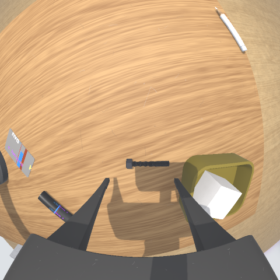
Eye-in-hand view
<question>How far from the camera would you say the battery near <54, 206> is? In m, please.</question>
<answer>0.176 meters.</answer>
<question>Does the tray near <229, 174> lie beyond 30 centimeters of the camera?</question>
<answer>No.</answer>
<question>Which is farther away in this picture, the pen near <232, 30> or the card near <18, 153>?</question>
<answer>The card.</answer>
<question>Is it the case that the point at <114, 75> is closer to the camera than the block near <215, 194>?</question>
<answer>No.</answer>
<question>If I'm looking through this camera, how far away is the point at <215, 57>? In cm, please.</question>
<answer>14.3 centimeters.</answer>
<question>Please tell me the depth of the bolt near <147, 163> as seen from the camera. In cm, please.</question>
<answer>16.6 centimeters.</answer>
